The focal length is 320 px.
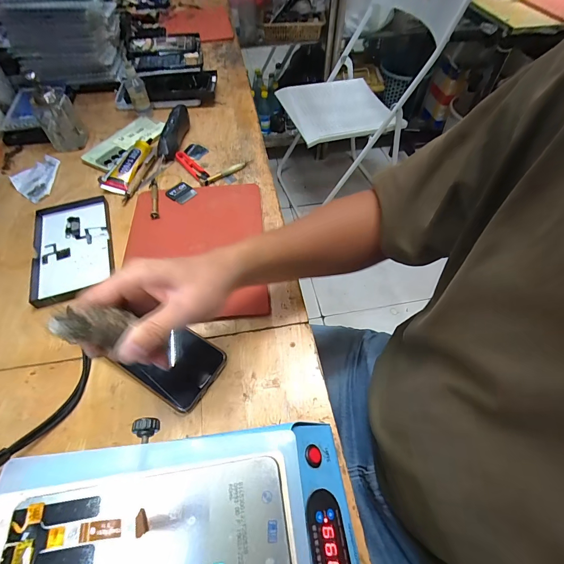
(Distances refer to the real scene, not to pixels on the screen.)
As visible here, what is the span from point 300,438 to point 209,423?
114 mm

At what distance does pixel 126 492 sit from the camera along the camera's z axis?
193mm

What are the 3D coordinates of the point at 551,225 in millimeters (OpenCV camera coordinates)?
(173, -36, 207)

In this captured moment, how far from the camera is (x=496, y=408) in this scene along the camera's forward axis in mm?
244

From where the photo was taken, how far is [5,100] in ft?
2.01

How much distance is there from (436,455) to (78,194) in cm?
60.2

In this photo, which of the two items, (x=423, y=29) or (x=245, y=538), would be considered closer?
(x=245, y=538)

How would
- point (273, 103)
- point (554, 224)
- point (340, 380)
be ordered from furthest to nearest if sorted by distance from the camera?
point (273, 103), point (340, 380), point (554, 224)

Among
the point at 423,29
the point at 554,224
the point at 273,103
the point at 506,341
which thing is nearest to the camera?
the point at 554,224

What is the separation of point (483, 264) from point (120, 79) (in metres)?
0.78

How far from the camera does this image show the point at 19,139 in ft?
1.90

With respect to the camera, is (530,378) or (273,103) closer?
(530,378)

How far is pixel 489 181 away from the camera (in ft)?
0.82

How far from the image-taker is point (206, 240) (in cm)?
47.5

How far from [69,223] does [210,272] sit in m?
0.34

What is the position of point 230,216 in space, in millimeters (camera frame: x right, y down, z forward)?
(-78, -100, 490)

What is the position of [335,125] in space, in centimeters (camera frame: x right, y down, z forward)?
(18.3, -53.0, 109.2)

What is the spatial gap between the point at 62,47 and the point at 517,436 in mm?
878

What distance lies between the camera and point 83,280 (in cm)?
43.0

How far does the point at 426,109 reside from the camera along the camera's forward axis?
1378mm

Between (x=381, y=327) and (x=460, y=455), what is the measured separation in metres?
0.94

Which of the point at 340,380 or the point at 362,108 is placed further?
the point at 362,108

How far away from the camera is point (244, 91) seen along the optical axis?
693mm
